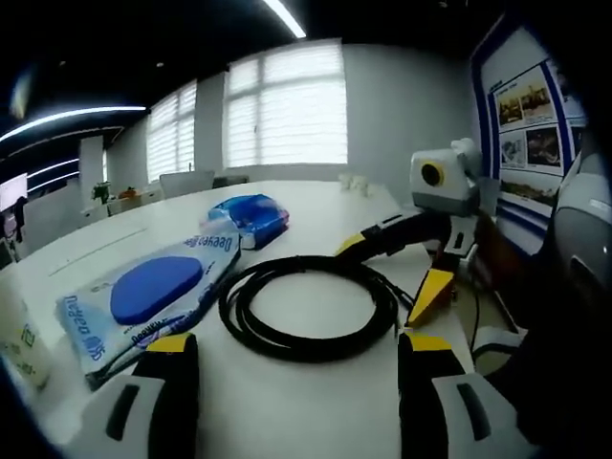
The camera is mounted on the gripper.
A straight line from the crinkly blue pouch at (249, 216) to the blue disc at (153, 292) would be 0.19 m long.
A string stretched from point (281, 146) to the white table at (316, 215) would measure 2.13 m.
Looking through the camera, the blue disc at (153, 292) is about 0.14 m away.
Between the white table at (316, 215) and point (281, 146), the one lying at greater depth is point (281, 146).
